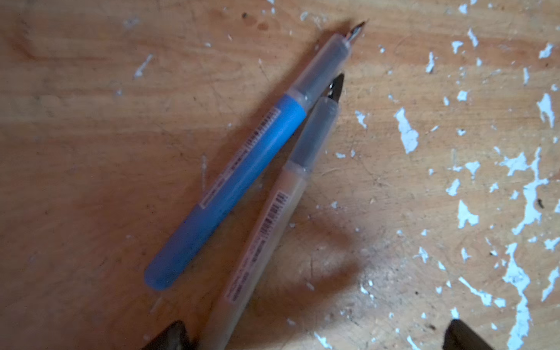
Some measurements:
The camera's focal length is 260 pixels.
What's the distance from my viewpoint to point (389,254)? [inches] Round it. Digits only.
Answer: 5
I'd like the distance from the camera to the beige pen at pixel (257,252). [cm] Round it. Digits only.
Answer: 10
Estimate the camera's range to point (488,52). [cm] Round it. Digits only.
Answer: 12
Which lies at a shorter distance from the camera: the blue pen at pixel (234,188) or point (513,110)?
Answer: blue pen at pixel (234,188)
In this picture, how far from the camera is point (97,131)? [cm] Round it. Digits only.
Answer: 10
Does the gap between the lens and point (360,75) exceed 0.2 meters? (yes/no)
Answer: no
